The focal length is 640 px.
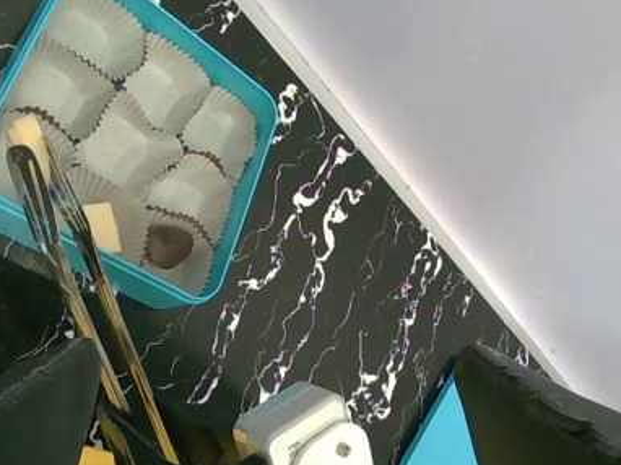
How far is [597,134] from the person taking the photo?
566 millimetres

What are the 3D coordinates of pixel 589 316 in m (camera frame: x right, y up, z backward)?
(0.332, -0.101, -0.760)

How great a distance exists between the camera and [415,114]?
2.078 feet

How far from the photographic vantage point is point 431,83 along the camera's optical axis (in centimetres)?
59.9

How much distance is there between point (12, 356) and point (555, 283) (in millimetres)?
589

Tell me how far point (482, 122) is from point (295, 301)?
243 mm

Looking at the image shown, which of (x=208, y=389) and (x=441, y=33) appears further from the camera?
(x=441, y=33)

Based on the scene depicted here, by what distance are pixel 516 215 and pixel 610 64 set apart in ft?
0.68

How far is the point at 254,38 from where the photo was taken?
1.932ft

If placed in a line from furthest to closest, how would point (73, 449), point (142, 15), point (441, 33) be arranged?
point (441, 33)
point (142, 15)
point (73, 449)

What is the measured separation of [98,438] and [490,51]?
43.7cm

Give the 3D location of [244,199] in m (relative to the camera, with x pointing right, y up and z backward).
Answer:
(-0.051, 0.025, -0.486)

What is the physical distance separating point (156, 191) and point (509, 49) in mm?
311

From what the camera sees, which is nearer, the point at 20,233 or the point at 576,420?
the point at 576,420

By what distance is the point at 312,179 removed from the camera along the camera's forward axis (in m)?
0.61

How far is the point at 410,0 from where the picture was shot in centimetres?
54.3

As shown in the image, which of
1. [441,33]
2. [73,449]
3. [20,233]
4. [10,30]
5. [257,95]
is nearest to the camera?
[73,449]

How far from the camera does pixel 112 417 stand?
342 mm

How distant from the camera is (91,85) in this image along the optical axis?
0.44m

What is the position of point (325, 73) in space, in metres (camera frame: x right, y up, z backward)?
(0.015, 0.154, -0.634)

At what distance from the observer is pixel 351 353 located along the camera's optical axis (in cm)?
60.7

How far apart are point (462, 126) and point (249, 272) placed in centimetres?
25.2

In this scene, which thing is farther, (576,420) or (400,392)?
(400,392)
